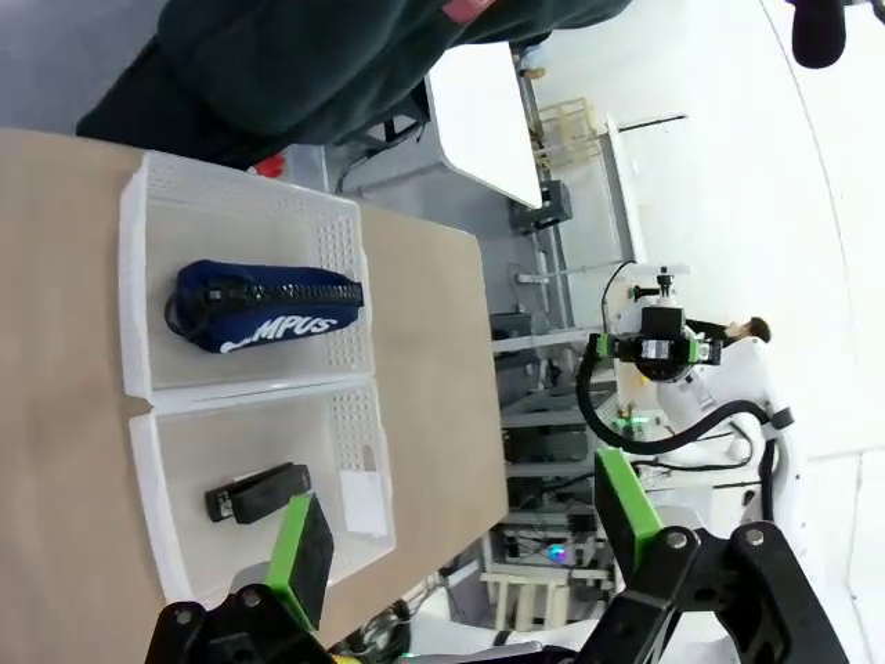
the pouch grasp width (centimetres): 8.2
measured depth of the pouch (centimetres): 43.0
